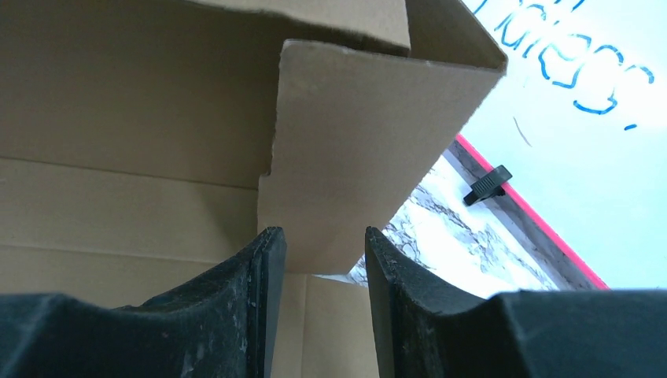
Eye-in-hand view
Which half of the picture would contain the part of the whiteboard near 565,124, left or right, after a flip that keeps the top and bottom edges where they are?
Options: right | left
left
If the photo were mistakenly rotated 180 degrees and then flipped top-to-bottom, which side of centre would the paper box near 126,164 be on, left or right?
Options: left | right
right
